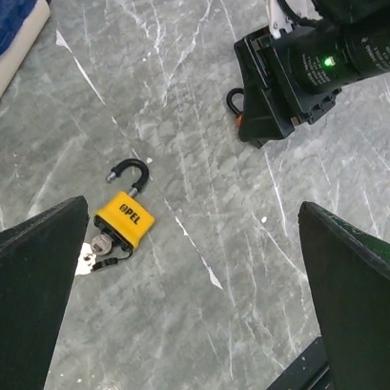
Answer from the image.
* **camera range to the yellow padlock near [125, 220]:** 339 millimeters
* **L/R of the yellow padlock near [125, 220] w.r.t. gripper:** Left
